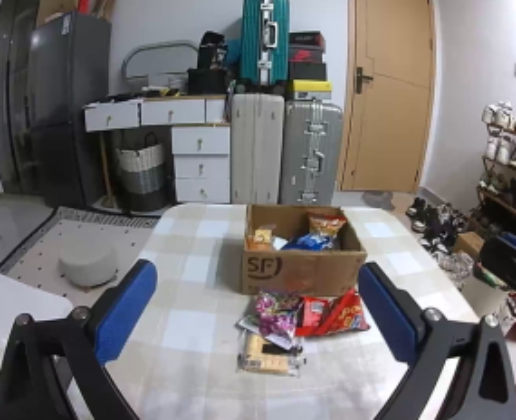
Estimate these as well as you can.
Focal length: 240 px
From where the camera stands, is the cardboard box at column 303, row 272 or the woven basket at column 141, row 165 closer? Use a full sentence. Checking the cardboard box at column 303, row 272 against the woven basket at column 141, row 165, the one with less depth is the cardboard box.
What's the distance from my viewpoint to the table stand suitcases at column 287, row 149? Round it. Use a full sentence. From the lens, the table stand suitcases at column 287, row 149 are about 1.45m away.
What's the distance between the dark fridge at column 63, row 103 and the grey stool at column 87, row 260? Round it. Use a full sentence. Between the dark fridge at column 63, row 103 and the grey stool at column 87, row 260, the distance is 1.23m.
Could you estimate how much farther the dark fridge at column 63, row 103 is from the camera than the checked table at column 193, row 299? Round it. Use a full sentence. The extra depth of the dark fridge at column 63, row 103 over the checked table at column 193, row 299 is 0.79m.
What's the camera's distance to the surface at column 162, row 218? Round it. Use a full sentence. The surface at column 162, row 218 is at a depth of 0.67m.
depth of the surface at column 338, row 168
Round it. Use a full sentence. The surface at column 338, row 168 lies at roughly 2.11m from the camera.
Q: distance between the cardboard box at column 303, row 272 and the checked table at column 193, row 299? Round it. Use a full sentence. The cardboard box at column 303, row 272 and the checked table at column 193, row 299 are 0.20m apart.
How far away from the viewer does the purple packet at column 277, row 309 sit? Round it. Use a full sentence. Judging by eye, the purple packet at column 277, row 309 is 0.36m from the camera.
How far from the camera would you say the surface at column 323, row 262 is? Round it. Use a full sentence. From the viewpoint of this photo, the surface at column 323, row 262 is 0.38m away.
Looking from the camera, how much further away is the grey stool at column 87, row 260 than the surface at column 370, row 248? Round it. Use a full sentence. From the viewpoint, the grey stool at column 87, row 260 is farther than the surface at column 370, row 248 by approximately 0.31m.
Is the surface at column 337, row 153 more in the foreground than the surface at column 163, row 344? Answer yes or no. no
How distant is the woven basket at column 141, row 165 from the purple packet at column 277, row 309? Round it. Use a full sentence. The actual distance between the purple packet at column 277, row 309 and the woven basket at column 141, row 165 is close to 1.44m.
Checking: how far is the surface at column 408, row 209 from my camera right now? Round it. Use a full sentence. In this image, the depth of the surface at column 408, row 209 is roughly 1.77m.
